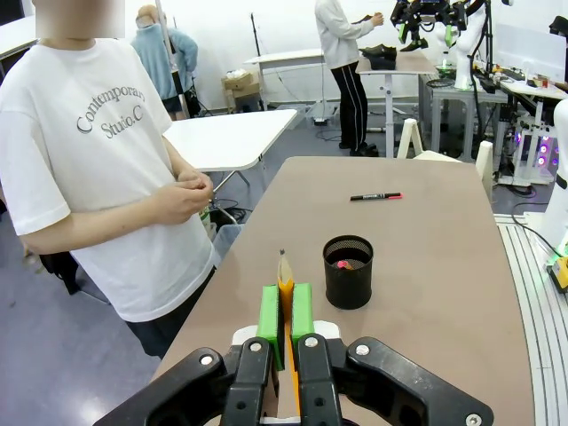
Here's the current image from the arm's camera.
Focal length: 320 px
z offset the spot at pixel (316,117) from the spot at pixel (74,324):
6.5 ft
depth at the spot at pixel (69,311):
6.2 ft
nearest pick (the spot at pixel (256,73), the spot at pixel (378,58)):
The spot at pixel (378,58)
greater camera distance (the spot at pixel (548,168), the spot at pixel (78,86)):
The spot at pixel (548,168)
Distance (the spot at pixel (378,58), the spot at pixel (78,86)):
7.0 ft
the spot at pixel (256,73) to the spot at pixel (548,168) straight line:
11.8 ft
